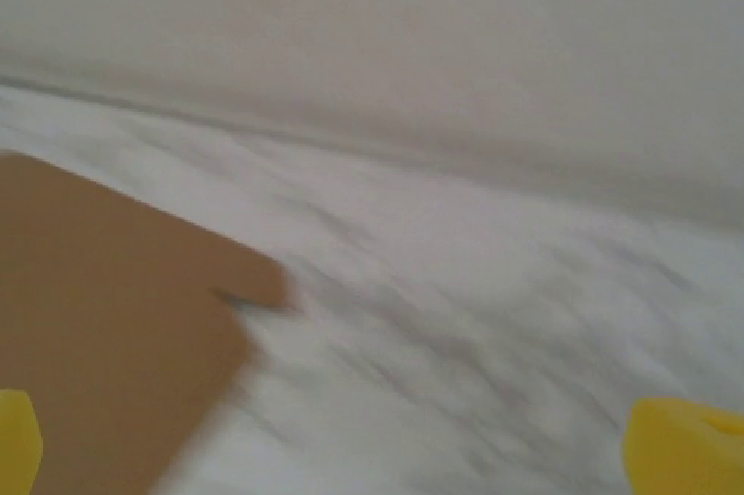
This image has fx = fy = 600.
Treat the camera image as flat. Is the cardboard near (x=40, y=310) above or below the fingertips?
above
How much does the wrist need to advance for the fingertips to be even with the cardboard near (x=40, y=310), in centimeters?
26.7
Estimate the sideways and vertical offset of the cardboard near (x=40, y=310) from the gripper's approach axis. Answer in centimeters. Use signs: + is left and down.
[+20.1, +17.2]
